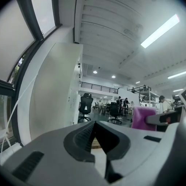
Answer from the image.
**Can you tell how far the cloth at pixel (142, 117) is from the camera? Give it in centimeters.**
13.7 centimeters.

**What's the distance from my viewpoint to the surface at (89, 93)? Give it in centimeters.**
226.7 centimeters.

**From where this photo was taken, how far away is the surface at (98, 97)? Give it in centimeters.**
549.8 centimeters.

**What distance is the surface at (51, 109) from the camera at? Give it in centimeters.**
43.7 centimeters.

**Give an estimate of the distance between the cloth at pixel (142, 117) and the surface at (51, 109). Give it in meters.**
0.634 meters.

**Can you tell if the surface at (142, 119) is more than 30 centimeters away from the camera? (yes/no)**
No.

